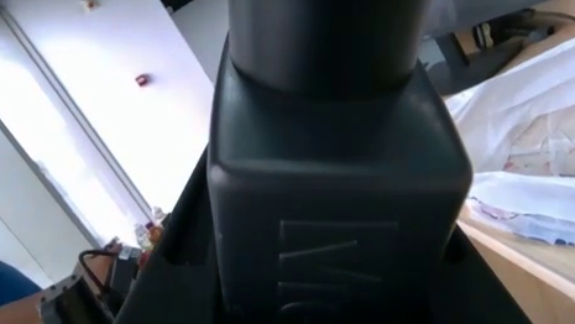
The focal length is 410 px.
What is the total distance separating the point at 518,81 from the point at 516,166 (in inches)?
4.57

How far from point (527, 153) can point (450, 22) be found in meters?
0.435

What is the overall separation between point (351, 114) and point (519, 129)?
566 millimetres

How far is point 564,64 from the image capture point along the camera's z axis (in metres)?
0.501

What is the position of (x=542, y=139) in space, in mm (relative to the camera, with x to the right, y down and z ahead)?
(315, -28, 505)

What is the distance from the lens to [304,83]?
0.063 meters

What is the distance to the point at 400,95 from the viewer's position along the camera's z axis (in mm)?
66

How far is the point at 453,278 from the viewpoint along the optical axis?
78 mm

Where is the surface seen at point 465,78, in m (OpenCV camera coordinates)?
(0.365, -0.171, 0.833)

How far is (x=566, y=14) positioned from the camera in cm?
79.3

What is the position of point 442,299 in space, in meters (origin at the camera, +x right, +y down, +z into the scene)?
(0.028, 0.025, 0.072)

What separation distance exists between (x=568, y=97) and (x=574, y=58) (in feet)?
0.157

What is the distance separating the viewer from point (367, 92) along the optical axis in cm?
6.4

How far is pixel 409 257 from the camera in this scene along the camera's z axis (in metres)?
0.065

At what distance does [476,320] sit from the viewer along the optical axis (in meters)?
0.070

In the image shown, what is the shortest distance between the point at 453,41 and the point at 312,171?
93.4cm

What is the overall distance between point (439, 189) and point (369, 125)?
14mm

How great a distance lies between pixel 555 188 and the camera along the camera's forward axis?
0.372m
